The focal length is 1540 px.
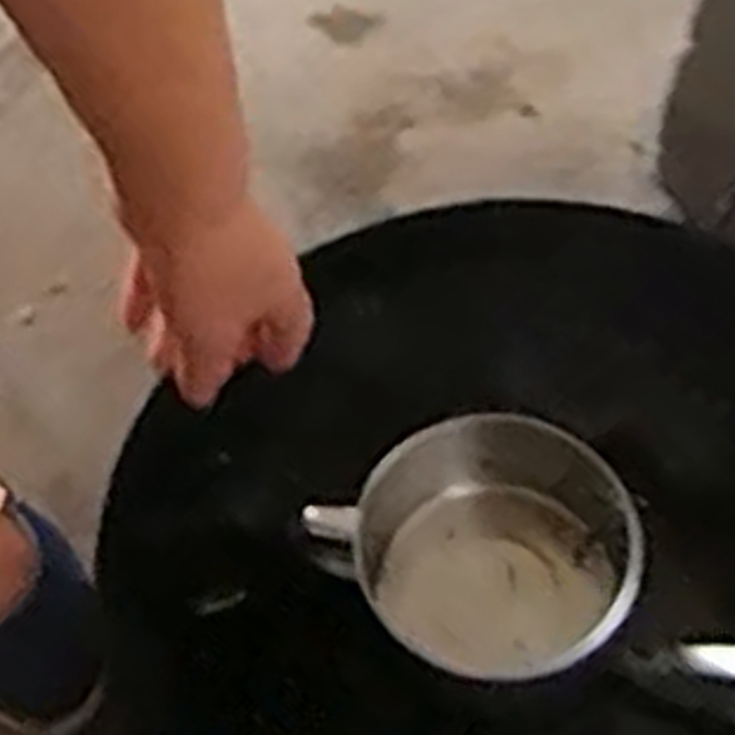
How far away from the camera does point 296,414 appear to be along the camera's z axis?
919 mm

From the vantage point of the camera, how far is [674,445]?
0.897 metres

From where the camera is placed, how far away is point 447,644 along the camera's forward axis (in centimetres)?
92.2

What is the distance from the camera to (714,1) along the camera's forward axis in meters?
0.869

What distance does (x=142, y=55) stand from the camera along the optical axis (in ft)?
1.485

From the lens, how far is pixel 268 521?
2.985 feet

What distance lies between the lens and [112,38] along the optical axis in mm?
448
